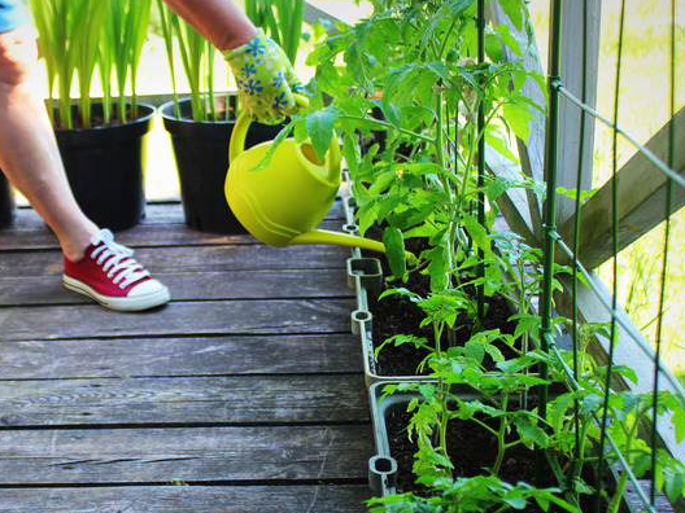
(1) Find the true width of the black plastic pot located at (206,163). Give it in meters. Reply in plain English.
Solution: I'd say 0.31 meters.
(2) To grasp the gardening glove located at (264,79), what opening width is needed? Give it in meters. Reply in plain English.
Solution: Something like 0.10 meters.
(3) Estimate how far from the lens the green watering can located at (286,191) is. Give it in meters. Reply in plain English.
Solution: I'd estimate 1.81 meters.
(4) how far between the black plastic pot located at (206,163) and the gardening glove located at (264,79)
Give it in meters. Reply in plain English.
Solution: It comes to 0.64 meters.
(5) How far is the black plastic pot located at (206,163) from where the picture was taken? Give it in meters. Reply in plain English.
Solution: Estimated at 2.45 meters.
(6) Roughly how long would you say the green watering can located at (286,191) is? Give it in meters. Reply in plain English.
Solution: It's 0.32 meters long.
